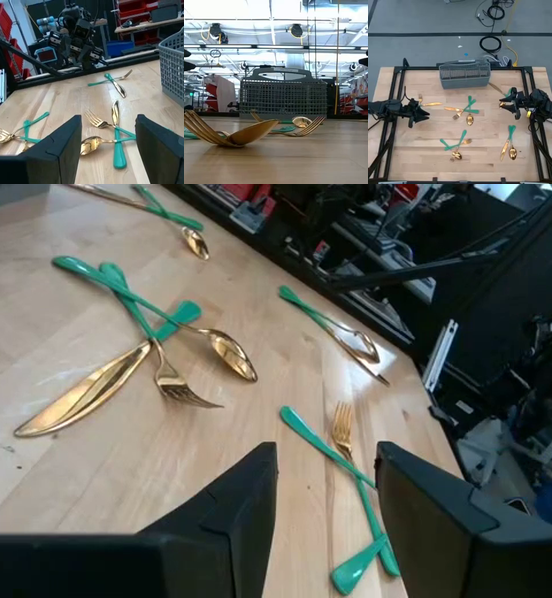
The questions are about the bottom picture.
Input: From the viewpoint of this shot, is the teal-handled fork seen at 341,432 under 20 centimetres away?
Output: Nope.
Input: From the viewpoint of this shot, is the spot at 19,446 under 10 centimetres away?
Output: Nope.
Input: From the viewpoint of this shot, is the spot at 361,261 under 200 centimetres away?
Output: Yep.
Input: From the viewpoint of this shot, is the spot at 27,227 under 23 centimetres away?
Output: Nope.
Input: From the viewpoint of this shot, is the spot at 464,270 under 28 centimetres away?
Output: Nope.
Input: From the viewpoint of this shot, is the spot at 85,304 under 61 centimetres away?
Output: Yep.
